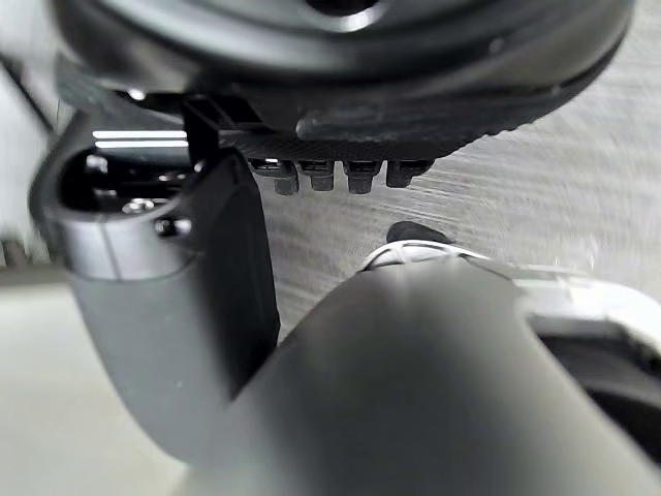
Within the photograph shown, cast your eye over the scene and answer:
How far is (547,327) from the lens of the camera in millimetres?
74

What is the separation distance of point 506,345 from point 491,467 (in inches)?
1.10

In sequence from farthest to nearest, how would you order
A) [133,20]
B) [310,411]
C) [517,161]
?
1. [517,161]
2. [310,411]
3. [133,20]

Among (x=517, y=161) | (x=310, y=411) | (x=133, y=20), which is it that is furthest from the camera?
(x=517, y=161)

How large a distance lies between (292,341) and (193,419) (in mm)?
27

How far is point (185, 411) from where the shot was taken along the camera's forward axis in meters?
0.063

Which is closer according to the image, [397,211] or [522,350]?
[522,350]

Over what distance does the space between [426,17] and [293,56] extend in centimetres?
1.9

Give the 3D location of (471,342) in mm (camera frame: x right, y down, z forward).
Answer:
(32, 22, 74)

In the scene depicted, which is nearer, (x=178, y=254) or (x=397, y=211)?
(x=178, y=254)

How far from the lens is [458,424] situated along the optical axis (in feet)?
0.189

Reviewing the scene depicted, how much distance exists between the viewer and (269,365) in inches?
2.89

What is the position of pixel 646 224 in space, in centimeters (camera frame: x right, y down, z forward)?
(46.6, -3.9, 46.2)

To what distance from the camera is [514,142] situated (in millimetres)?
504

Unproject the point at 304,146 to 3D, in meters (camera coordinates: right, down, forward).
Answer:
(-0.009, -0.027, 0.080)

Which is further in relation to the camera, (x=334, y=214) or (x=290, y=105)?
(x=334, y=214)

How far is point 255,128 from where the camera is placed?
6.4cm

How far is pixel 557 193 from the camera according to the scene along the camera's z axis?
0.493 meters

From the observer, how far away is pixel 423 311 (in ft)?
0.276

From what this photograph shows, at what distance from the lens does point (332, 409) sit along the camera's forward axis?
0.061m

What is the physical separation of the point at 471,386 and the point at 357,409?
24mm

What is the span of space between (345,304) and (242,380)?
0.039 m

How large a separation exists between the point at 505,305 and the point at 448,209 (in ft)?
1.598
